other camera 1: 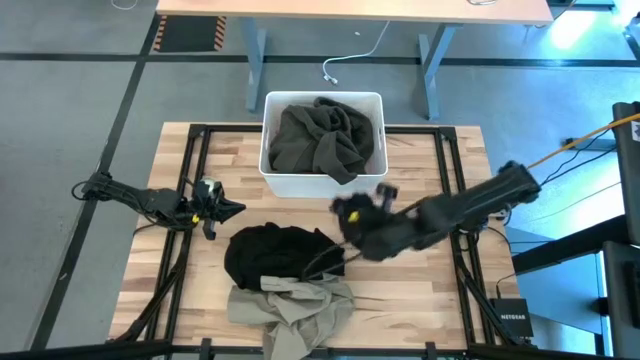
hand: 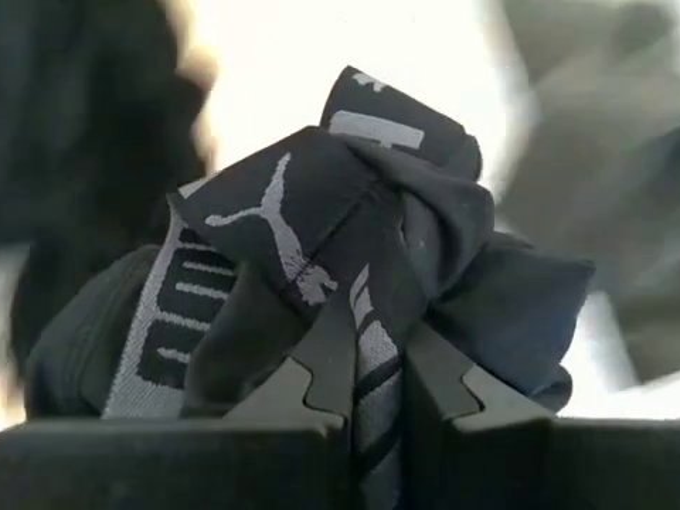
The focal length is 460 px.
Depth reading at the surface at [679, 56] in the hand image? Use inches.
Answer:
About 14.6in.
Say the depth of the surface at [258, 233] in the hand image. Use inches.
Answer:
About 4.6in.
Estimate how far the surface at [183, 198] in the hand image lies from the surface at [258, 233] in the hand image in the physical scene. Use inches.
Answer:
About 1.0in.
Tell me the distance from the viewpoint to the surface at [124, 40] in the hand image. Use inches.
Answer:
About 10.9in.
